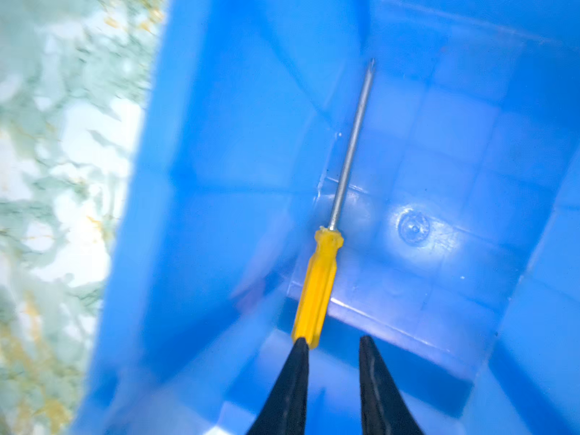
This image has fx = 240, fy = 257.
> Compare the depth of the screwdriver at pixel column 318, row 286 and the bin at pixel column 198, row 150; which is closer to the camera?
the bin
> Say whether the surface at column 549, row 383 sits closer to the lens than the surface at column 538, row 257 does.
yes
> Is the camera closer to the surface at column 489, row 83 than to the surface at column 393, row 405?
no
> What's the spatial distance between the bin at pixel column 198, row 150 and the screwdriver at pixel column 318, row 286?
106 mm
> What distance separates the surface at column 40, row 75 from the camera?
225 mm
